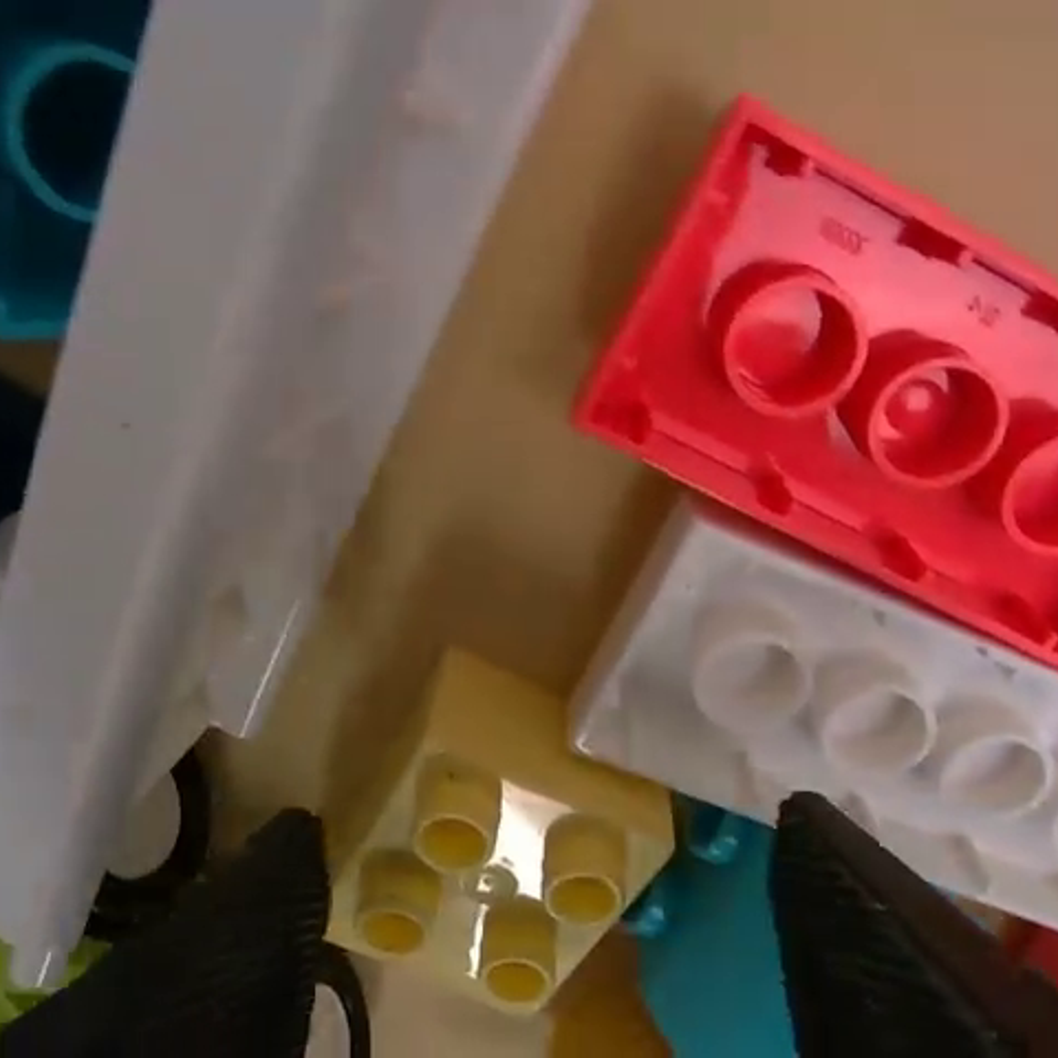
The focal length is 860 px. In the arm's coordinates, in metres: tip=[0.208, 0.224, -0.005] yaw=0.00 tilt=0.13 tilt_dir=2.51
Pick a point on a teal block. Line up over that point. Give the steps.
Teal block: at (721, 970)
Going straight down, the gripper lands at: (553, 823)
Gap right in the picture ≈ 0.021 m
Gap up in the picture ≈ -0.022 m
Picture right, in the arm's axes = (cos(yaw), sin(yaw)) = (cos(0.00), sin(0.00)) = (1.000, 0.000)
Picture up, in the arm's axes = (-sin(yaw), cos(yaw)) = (0.000, 1.000)
Move = gap right × picture right + gap up × picture up = 0.021 × (1.000, 0.000) + (-0.022) × (0.000, 1.000) = (0.021, -0.022) m
New position = tip + move = (0.208, 0.224) + (0.021, -0.022) = (0.229, 0.202) m
Distance to move = √(0.021² + (-0.022)²) = 0.030 m
Lined up before the move (within 0.02 m)? 0.030 ≥ 0.02, so no
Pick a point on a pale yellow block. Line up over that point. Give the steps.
Pale yellow block: at (463, 741)
Going straight down, the gripper lands at: (553, 823)
Gap right in the picture ≈ -0.010 m
Gap up in the picture ≈ 0.009 m
Picture right, in the arm's axes = (cos(yaw), sin(yaw)) = (cos(0.00), sin(0.00)) = (1.000, 0.000)
Picture up, in the arm's axes = (-sin(yaw), cos(yaw)) = (0.000, 1.000)
Move = gap right × picture right + gap up × picture up = -0.010 × (1.000, 0.000) + 0.009 × (0.000, 1.000) = (-0.010, 0.009) m
New position = tip + move = (0.208, 0.224) + (-0.010, 0.009) = (0.198, 0.233) m
Distance to move = √((-0.010)² + 0.009²) = 0.013 m
Lined up before the move (within 0.02 m)? 0.013 < 0.02, so yes
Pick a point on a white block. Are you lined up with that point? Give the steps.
White block: at (858, 702)
Going straight down, the gripper lands at: (553, 823)
Gap right in the picture ≈ 0.034 m
Gap up in the picture ≈ 0.015 m
Picture right, in the arm's axes = (cos(yaw), sin(yaw)) = (cos(0.00), sin(0.00)) = (1.000, 0.000)
Picture up, in the arm's axes = (-sin(yaw), cos(yaw)) = (0.000, 1.000)
Move = gap right × picture right + gap up × picture up = 0.034 × (1.000, 0.000) + 0.015 × (0.000, 1.000) = (0.034, 0.015) m
New position = tip + move = (0.208, 0.224) + (0.034, 0.015) = (0.242, 0.239) m
Distance to move = √(0.034² + 0.015²) = 0.037 m
Lined up (within 0.02 m)? 0.037 ≥ 0.02, so no
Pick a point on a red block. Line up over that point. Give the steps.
Red block: at (889, 408)
Going straight down, the gripper lands at: (553, 823)
Gap right in the picture ≈ 0.033 m
Gap up in the picture ≈ 0.047 m
Picture right, in the arm's axes = (cos(yaw), sin(yaw)) = (cos(0.00), sin(0.00)) = (1.000, 0.000)
Picture up, in the arm's axes = (-sin(yaw), cos(yaw)) = (0.000, 1.000)
Move = gap right × picture right + gap up × picture up = 0.033 × (1.000, 0.000) + 0.047 × (0.000, 1.000) = (0.033, 0.047) m
New position = tip + move = (0.208, 0.224) + (0.033, 0.047) = (0.241, 0.271) m
Distance to move = √(0.033² + 0.047²) = 0.057 m
Lined up before the move (within 0.02 m)? 0.057 ≥ 0.02, so no
